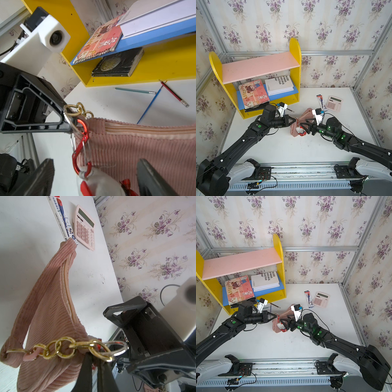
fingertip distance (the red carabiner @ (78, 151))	1.2 inches
